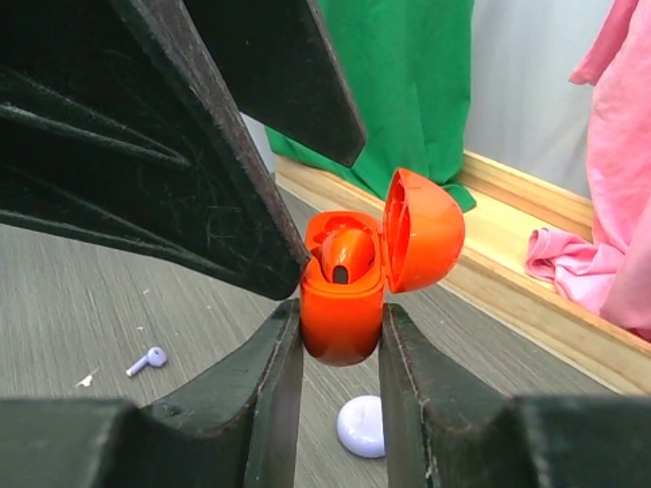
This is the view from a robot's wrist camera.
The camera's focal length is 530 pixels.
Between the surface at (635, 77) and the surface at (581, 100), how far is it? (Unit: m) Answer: 0.17 metres
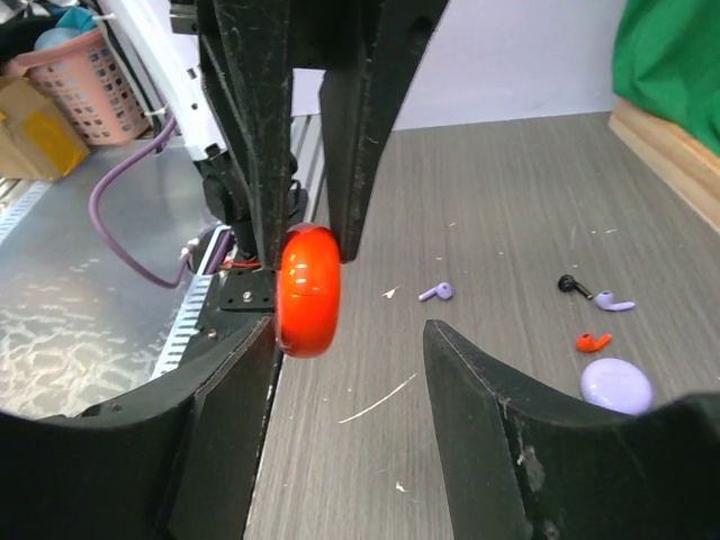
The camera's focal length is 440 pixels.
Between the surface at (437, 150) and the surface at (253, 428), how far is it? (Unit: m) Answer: 0.56 metres
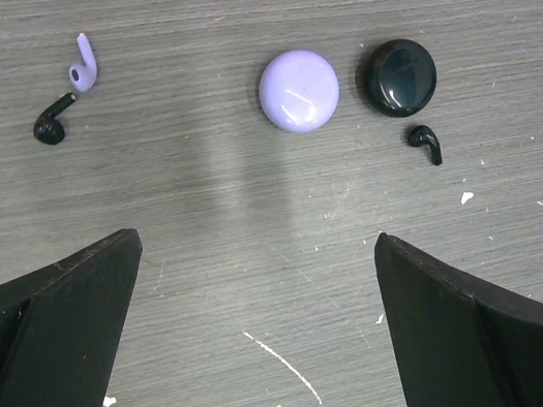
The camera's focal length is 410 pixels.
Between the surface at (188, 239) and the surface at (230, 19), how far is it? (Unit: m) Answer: 0.14 metres
